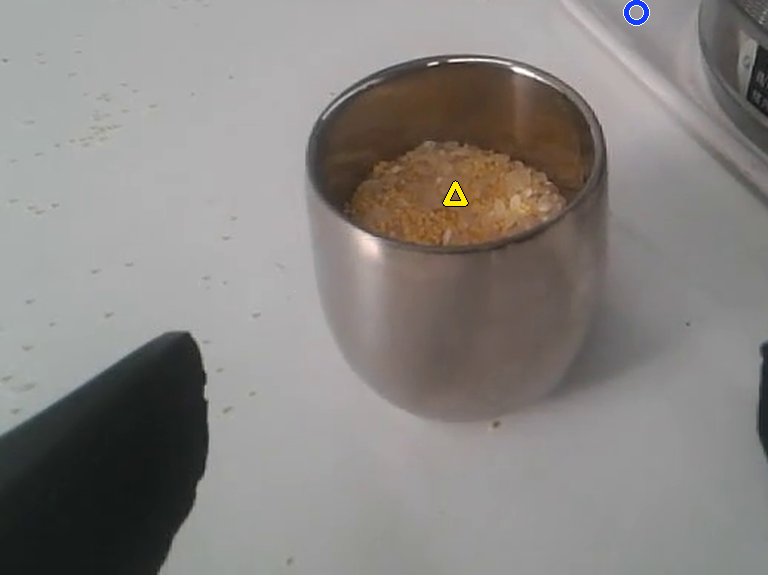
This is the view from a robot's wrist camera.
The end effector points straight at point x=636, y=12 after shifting 7.5cm to the right and 2.8cm up.
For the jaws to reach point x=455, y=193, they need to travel 0.6cm to the left, 0.4cm up and 7.6cm forward.
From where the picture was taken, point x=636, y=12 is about 34.0cm away.
